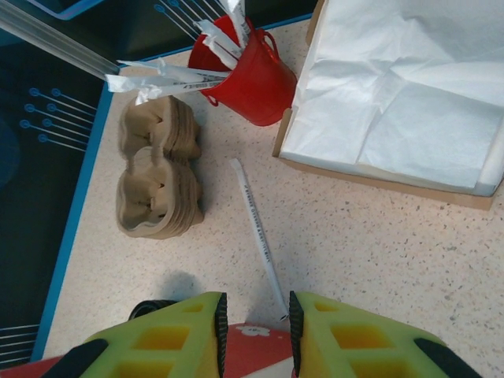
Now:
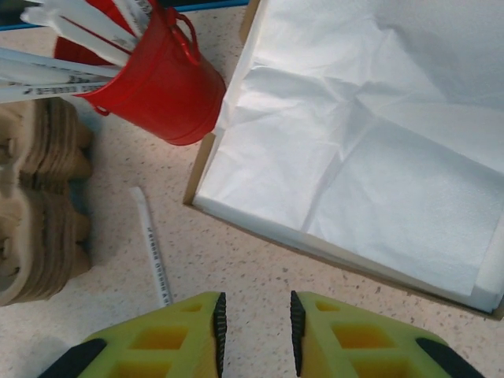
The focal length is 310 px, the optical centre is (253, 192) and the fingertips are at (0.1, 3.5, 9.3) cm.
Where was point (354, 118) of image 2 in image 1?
[389, 83]
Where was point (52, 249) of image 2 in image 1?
[184, 198]
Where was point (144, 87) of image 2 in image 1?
[245, 81]
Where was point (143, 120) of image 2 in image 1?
[242, 107]
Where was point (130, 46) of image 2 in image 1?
[238, 55]
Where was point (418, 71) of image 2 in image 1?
[434, 44]
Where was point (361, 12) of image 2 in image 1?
[391, 11]
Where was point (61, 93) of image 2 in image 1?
[199, 87]
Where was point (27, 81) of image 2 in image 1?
[184, 81]
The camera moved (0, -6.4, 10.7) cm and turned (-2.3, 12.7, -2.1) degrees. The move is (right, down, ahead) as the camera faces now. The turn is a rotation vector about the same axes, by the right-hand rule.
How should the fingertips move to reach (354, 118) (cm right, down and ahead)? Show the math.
In image 1: (389, 83)
Lens distortion: small
Corrected for the turn = (389, 83) rotated by (2.3, -12.7, 2.1) degrees = (318, 80)
Disparity in y = 80 - 118 = -38 px
Pixels from centre = 80 - 192 = -112 px
Depth = (focal length × move down - pixels from centre × move ahead) / disparity = (310 × (-6.4) - (-112) × 10.7) / (-38) = (-1984 - (-1198.4)) / (-38) = -785.6 / (-38) = 20.7 cm
Right of the camera = (x - centre x) × depth / focal length = (354 - 253) × 20.7 / 310 = 6.7 cm
Down from the camera = (y - centre y) × depth / focal length = (118 - 192) × 20.7 / 310 = -4.9 cm
From the fingertips = (right, down, depth) - fingertips = (6.7, -4.9, 20.7) - (0.1, 3.5, 9.3) = (6.6, -8.4, 11.4) cm
Is that point where the fingertips would close? no
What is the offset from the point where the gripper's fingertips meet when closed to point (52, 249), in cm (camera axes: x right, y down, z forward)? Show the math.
In image 1: (184, 198)
Lens distortion: small
Corrected for the turn = (184, 198) rotated by (2.3, -12.7, 2.1) degrees = (107, 181)
Disparity in y = 181 - 249 = -68 px
Pixels from centre = 181 - 192 = -11 px
Depth = (focal length × move down - pixels from centre × move ahead) / disparity = (310 × (-6.4) - (-11) × 10.7) / (-68) = (-1984 - (-117.7)) / (-68) = -1866.3 / (-68) = 27.4 cm
Right of the camera ≈ -18.0 cm
Down from the camera ≈ 5.1 cm
From the fingertips = (right, down, depth) - fingertips = (-18.0, 5.1, 27.4) - (0.1, 3.5, 9.3) = (-18.1, 1.6, 18.1) cm
Is that point where the fingertips would close? no
